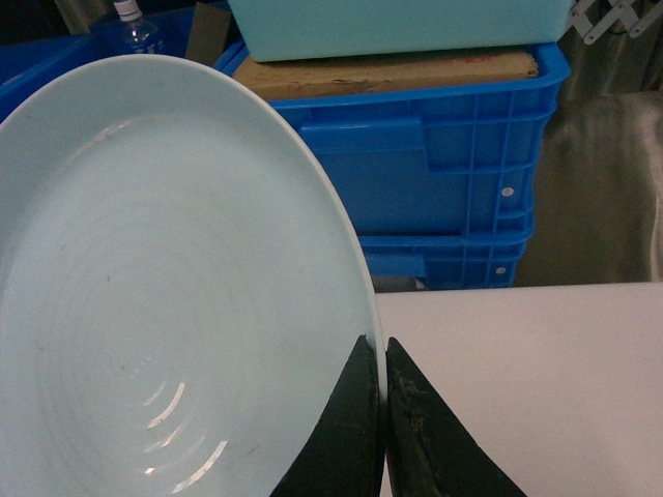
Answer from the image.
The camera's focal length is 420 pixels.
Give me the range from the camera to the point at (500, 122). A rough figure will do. 33 cm
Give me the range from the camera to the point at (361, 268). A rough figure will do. 9 cm
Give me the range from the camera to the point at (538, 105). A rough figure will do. 32 cm
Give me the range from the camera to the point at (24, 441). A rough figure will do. 14 cm
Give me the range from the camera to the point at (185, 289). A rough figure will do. 13 cm
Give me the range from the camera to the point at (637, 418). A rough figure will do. 33 cm
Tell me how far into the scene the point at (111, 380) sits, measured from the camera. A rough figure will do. 14 cm
